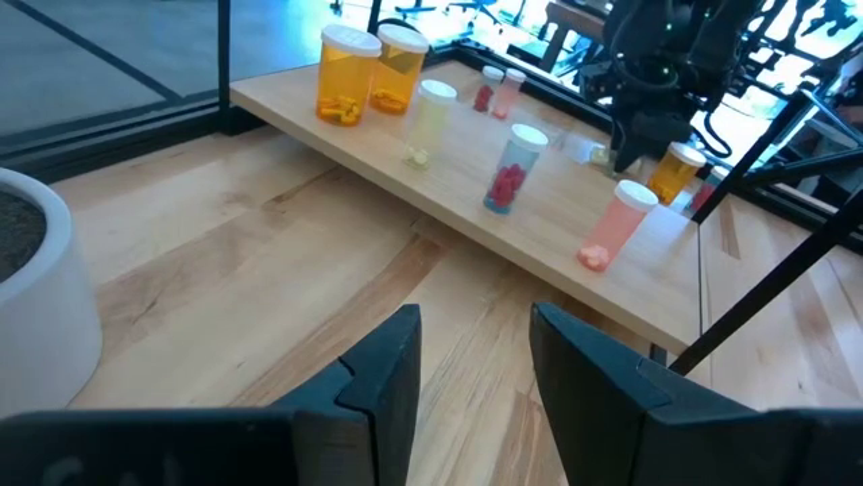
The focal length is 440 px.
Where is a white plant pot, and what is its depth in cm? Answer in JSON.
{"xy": [49, 316], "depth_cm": 15.6}
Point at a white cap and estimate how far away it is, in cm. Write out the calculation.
Pixel: (348, 39)
Endpoints: (323, 31), (381, 50)
Size in the image = √((381 - 323)² + (50 - 31)²) = 61 px
Real size ≈ 4.3 cm
Depth = focal length × real size / size in the image = 440 × 4.3 / 61 = 31.0 cm
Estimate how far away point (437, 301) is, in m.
0.300
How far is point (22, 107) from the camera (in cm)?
163.7
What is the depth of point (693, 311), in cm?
29.9
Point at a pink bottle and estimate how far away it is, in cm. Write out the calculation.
Pixel: (634, 203)
Endpoints: (582, 264), (643, 186)
Size in the image = √((643 - 582)² + (264 - 186)²) = 99 px
Real size ≈ 6.4 cm
Depth = focal length × real size / size in the image = 440 × 6.4 / 99 = 28.4 cm
